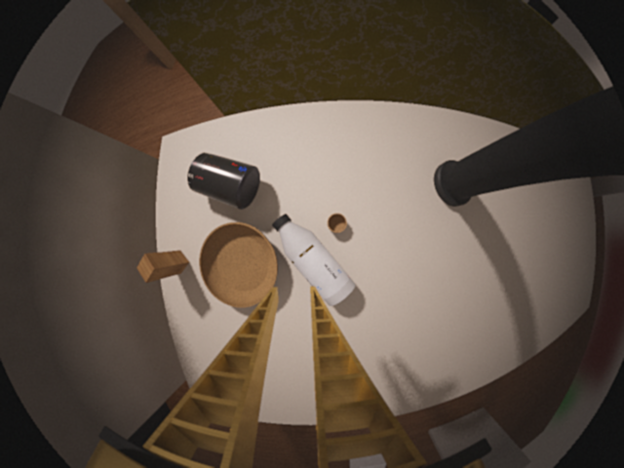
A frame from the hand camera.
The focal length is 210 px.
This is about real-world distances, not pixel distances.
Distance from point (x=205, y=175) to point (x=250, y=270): 175mm
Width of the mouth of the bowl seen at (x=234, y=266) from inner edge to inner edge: 137mm
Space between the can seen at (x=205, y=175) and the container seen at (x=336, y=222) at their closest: 132mm
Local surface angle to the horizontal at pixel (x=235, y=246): 0°
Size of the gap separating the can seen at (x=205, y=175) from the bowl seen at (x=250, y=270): 21mm
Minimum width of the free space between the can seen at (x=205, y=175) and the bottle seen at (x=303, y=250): 54mm
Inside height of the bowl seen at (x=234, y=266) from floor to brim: 28mm
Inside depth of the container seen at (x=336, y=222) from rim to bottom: 19mm
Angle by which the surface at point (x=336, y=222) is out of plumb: 89°
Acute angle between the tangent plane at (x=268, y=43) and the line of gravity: 0°
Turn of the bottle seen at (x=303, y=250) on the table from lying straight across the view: 50°
